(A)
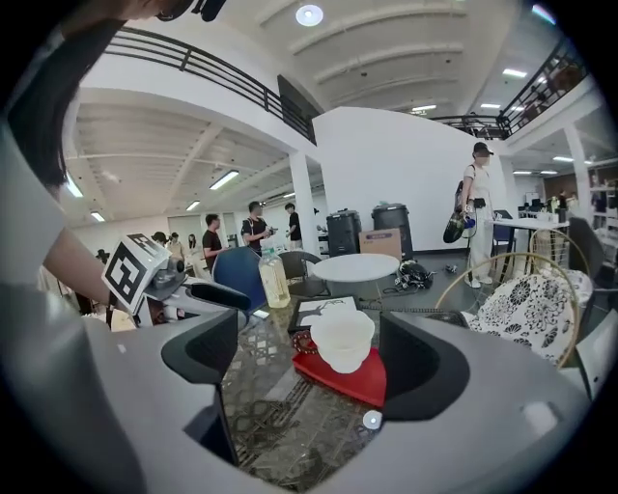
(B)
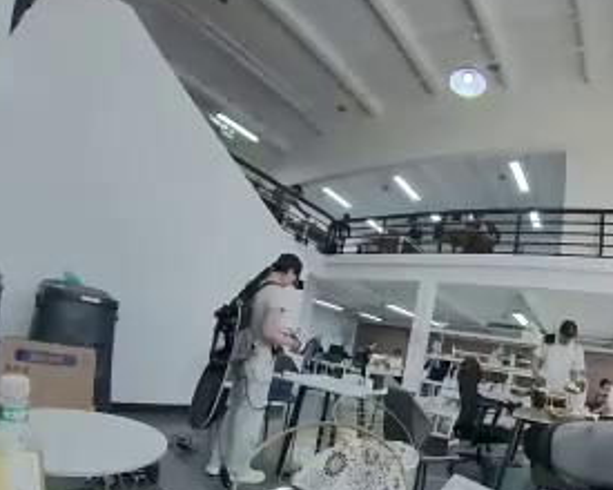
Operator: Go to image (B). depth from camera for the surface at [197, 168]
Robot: about 372.6 cm
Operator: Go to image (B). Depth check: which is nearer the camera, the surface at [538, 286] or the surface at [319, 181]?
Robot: the surface at [538, 286]
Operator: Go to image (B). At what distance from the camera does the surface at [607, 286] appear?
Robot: about 320.9 cm
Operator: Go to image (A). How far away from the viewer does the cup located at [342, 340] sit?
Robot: about 21.3 cm
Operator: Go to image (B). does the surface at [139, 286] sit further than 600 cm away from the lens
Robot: no
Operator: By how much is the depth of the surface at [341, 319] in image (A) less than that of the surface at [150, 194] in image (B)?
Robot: 313.0 cm
